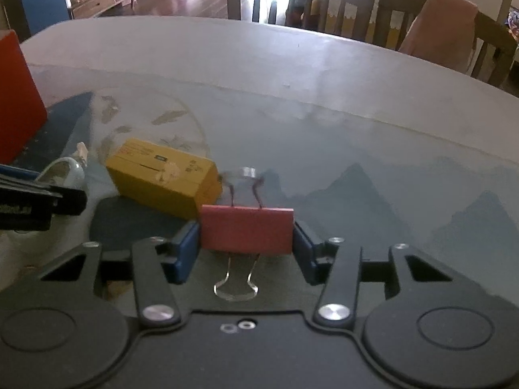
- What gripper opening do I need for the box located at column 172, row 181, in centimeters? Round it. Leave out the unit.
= 4
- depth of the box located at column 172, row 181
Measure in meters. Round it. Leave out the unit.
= 0.17
